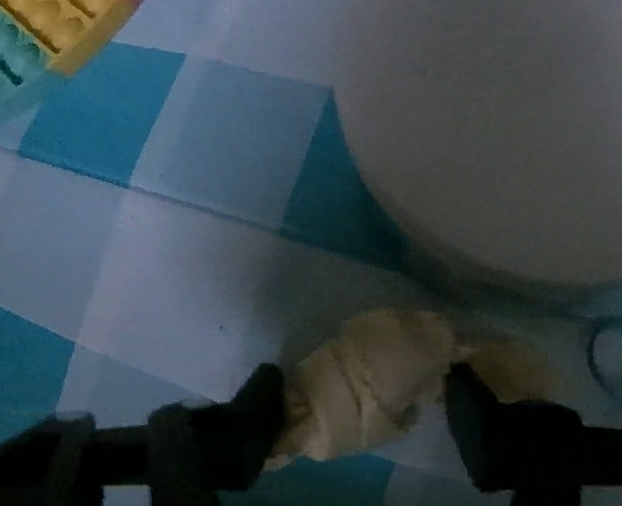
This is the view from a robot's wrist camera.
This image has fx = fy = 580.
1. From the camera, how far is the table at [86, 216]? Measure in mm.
192
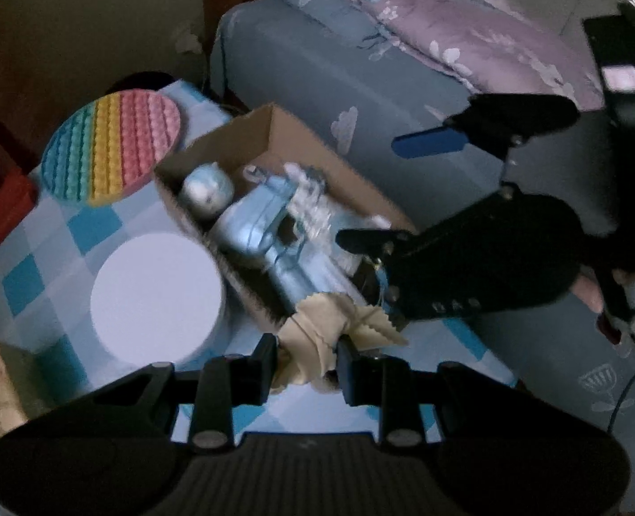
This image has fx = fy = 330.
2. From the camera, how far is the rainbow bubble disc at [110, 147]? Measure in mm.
320
